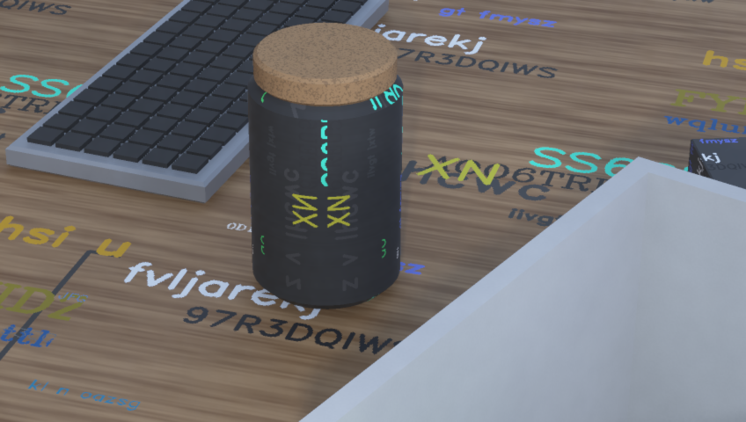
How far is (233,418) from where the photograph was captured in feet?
3.03

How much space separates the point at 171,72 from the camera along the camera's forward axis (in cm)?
122.7

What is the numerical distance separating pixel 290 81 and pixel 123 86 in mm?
284

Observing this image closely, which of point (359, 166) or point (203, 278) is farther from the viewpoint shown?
point (203, 278)

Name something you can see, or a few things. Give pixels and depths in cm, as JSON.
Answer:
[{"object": "keyboard", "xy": [173, 99], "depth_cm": 119.1}]

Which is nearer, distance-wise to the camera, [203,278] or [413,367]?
[413,367]

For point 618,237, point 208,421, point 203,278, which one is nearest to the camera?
point 618,237

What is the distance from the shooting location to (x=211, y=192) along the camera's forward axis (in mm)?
1113

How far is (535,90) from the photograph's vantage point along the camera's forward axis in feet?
4.09

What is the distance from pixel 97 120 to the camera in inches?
45.87

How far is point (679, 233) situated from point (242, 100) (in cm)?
46.2

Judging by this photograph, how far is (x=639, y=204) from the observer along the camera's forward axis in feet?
2.58

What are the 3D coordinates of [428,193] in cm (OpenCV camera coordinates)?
(3.2, -1.0, 112.3)

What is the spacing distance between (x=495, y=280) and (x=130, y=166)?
0.45 metres

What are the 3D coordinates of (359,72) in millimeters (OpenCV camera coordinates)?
(-7, -68, 953)

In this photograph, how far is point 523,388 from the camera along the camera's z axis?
744 millimetres

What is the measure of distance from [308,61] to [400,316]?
0.473ft

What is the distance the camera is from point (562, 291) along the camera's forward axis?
2.455 feet
